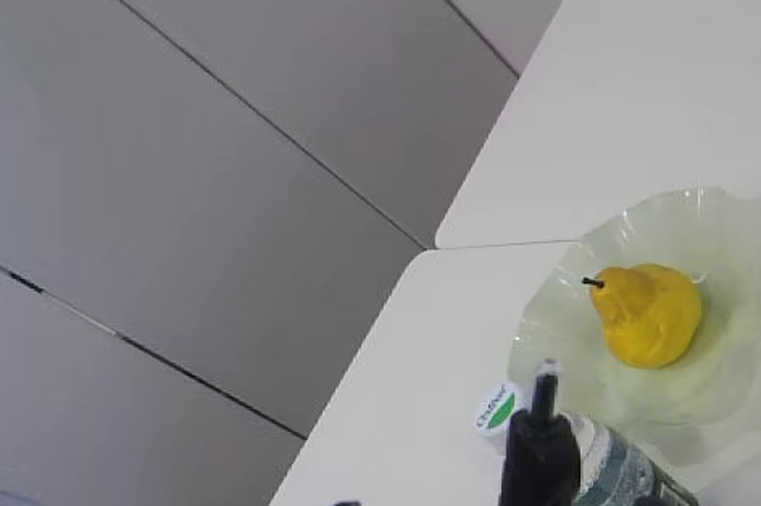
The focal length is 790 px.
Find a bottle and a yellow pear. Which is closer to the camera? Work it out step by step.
Bottle: at (619, 474), depth: about 40.1 cm
Yellow pear: at (648, 305), depth: about 53.2 cm
Compare the depths: 40.1 < 53.2
Answer: bottle
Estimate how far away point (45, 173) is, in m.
1.118
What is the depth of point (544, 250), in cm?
76.6
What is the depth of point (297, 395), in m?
1.369
